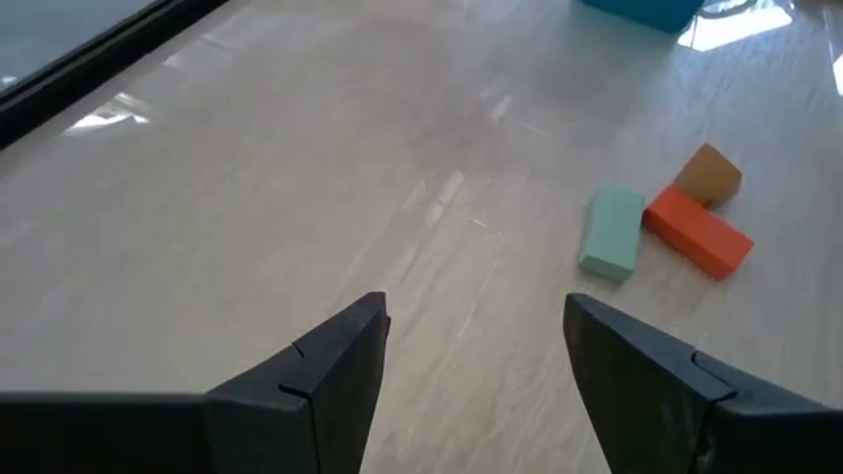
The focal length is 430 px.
Is the green bar small enough across to fit a 10 mm opening? Return JSON.
=> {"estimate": false}
Distance of the green bar from the lens (millimeters)? Roughly is fine. Return JSON.
=> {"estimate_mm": 255}
